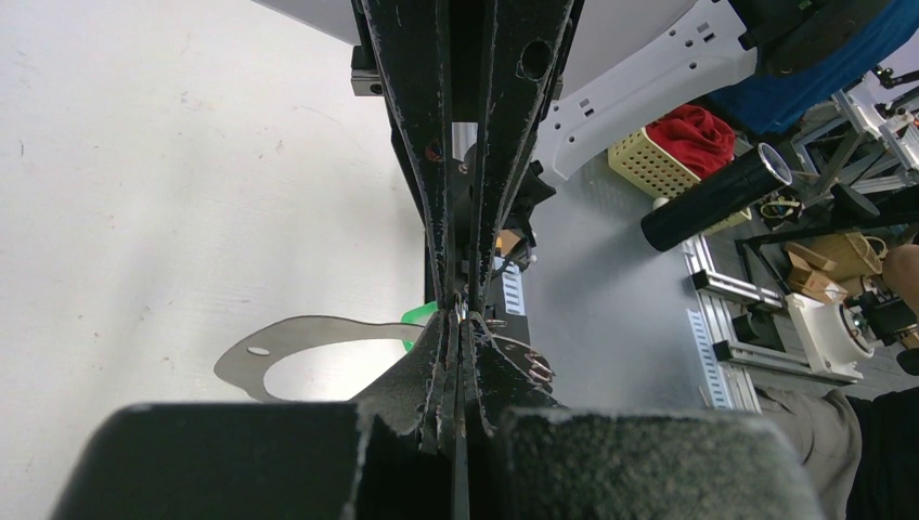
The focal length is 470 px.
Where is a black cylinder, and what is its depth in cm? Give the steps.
Location: (754, 176)
Endpoints: (705, 180), (725, 218)
Size in the image = √((725 − 705)² + (218 − 180)²) = 43 px
True size ≈ 6.4 cm
Depth = focal length × true size ÷ size in the image = 470 × 6.4 ÷ 43 = 70.0 cm
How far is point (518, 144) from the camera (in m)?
0.134
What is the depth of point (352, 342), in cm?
43.1
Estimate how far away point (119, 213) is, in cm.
37.5
